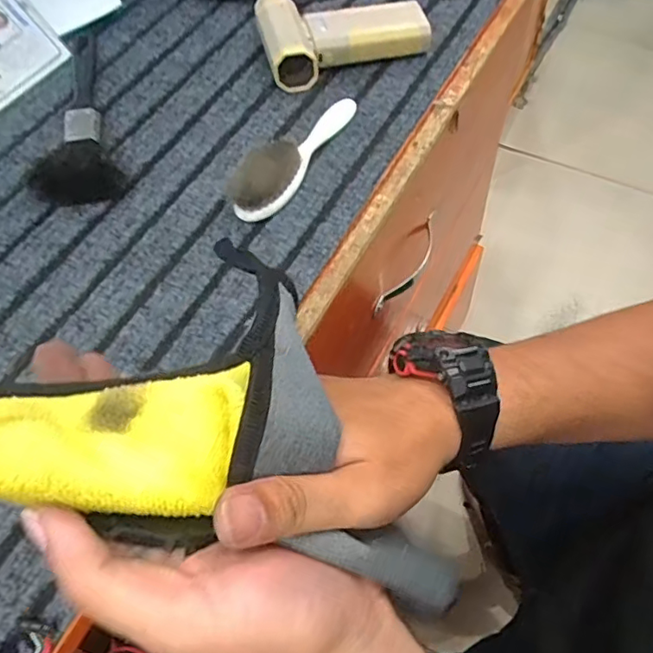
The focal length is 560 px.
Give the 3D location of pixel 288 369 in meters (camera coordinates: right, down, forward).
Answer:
(-0.013, 0.018, 0.222)

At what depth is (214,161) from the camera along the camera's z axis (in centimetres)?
46.6

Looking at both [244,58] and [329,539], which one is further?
[244,58]

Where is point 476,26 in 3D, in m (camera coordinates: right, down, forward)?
(0.146, -0.280, 0.539)

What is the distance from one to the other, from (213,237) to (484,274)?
995 millimetres

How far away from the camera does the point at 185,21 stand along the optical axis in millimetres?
566

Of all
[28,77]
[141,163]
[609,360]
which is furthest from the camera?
[28,77]

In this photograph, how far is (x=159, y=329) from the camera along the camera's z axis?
0.389 metres

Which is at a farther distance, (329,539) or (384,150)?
(384,150)

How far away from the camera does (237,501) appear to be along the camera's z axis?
0.188 meters

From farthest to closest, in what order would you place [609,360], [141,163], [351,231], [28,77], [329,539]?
1. [28,77]
2. [141,163]
3. [351,231]
4. [609,360]
5. [329,539]

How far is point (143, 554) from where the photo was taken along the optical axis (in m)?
0.201

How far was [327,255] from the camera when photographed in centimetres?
41.0

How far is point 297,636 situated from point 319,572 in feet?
0.079

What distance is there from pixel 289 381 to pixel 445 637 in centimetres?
89.4

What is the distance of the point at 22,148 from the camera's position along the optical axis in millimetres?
489

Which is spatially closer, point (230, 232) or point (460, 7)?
point (230, 232)

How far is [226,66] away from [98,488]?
42.8cm

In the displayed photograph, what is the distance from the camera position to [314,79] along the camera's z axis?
0.495m

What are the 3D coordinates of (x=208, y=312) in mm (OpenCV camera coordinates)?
(-74, -7, 392)

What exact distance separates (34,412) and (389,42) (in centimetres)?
42.4

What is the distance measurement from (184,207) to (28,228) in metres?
0.109

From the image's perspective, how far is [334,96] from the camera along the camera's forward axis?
493mm
